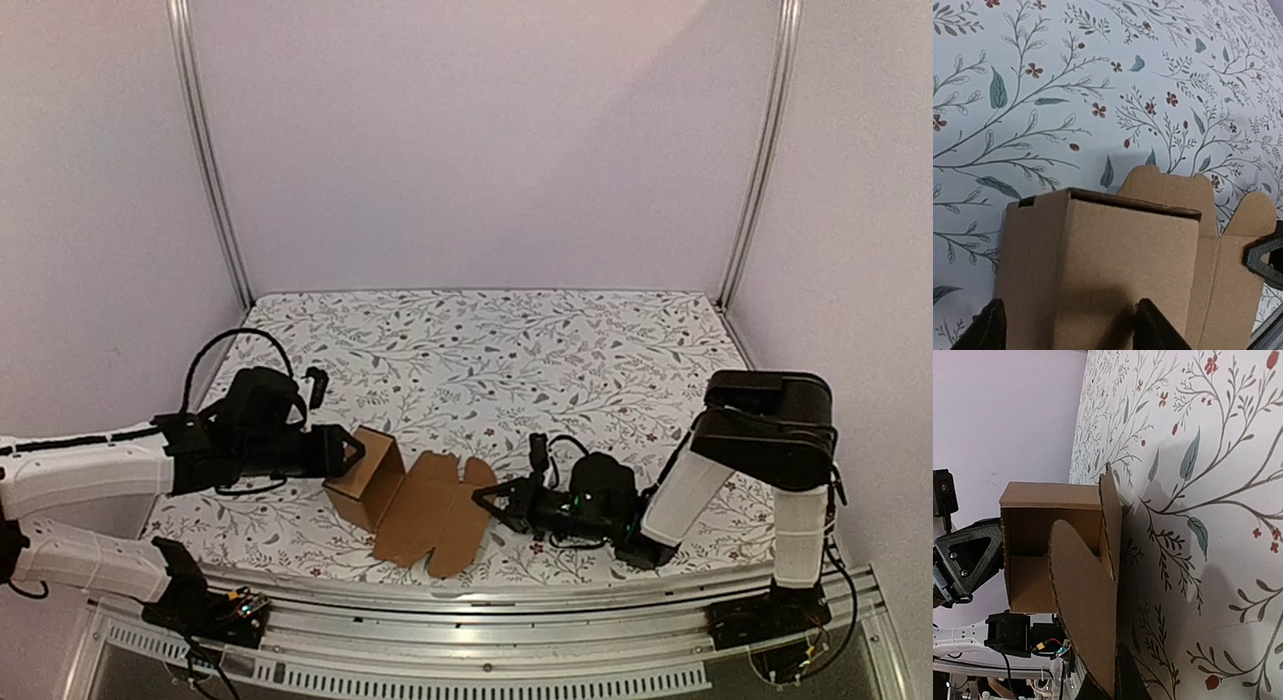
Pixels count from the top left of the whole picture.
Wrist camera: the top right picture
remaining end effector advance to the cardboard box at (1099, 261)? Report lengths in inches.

0.4in

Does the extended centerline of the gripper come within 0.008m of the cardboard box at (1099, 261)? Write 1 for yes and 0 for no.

0

